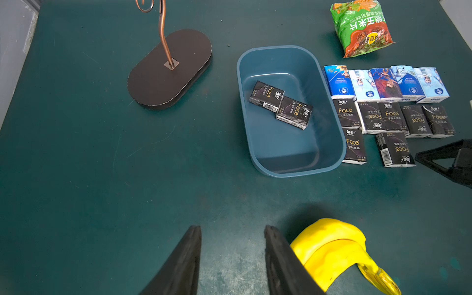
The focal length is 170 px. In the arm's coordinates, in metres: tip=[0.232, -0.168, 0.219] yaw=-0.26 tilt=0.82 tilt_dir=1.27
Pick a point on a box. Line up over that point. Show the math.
Box: pixel (397, 157)
Spot straight below the gripper: (228, 217)
Offset right in the picture ≈ 0.316 m
Offset up in the picture ≈ 0.099 m
Picture right, in the arm's axes = (cos(yaw), sin(yaw)) = (cos(-0.26), sin(-0.26)) = (0.966, -0.257)
Picture up, in the arm's axes = (-sin(yaw), cos(yaw)) = (0.257, 0.966)
Move = offset right × picture right + offset up × picture up = 0.316 × (0.966, -0.257) + 0.099 × (0.257, 0.966) = (0.331, 0.014) m
New position = tip + move = (0.232, -0.168) + (0.331, 0.014) = (0.563, -0.154) m
Distance to move = √(0.331² + 0.014²) = 0.331 m
Lined up to begin with (within 0.02 m)? 0.331 ≥ 0.02, so no
